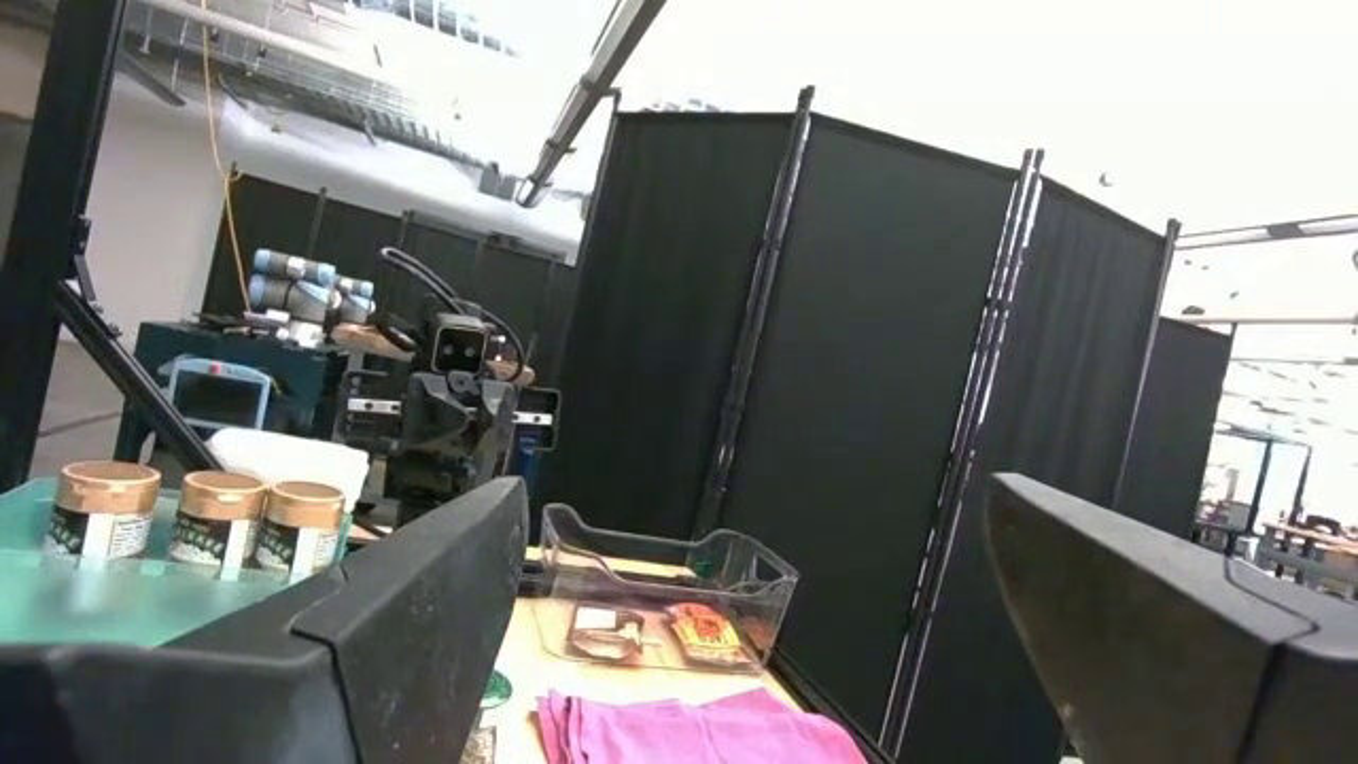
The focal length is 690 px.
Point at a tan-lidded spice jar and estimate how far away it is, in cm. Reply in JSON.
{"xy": [107, 489], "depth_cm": 49.1}
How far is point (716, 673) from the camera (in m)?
0.673
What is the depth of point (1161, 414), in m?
2.375
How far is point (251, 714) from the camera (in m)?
0.050
